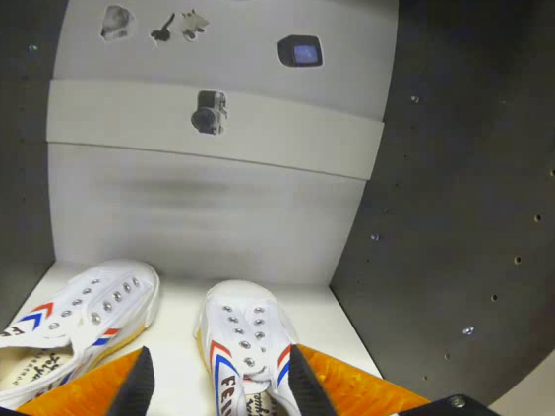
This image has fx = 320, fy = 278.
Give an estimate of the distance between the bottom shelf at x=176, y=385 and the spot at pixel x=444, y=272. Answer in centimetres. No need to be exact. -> 22 centimetres
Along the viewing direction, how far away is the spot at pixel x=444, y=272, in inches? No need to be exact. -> 9 inches
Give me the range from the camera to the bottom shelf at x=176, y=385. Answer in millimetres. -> 199 millimetres
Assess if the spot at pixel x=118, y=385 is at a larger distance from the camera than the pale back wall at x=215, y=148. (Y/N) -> N
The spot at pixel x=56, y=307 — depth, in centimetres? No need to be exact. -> 19 centimetres
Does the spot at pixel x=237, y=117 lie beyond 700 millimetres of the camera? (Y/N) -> N
